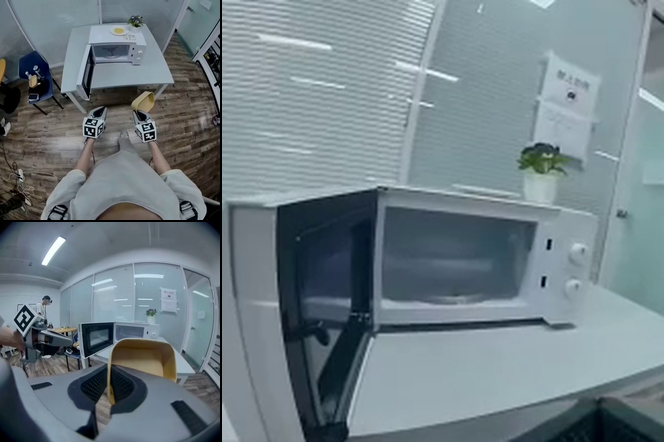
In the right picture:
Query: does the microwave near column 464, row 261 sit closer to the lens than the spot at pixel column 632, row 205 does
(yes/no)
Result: yes
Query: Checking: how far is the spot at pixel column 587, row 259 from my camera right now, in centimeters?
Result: 56.5 centimeters
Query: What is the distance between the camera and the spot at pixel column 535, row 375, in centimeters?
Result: 43.2 centimeters
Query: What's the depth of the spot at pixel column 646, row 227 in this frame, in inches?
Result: 79.7 inches
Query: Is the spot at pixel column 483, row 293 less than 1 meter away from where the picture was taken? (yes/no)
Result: yes
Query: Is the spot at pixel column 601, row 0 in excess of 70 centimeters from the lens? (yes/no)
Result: yes
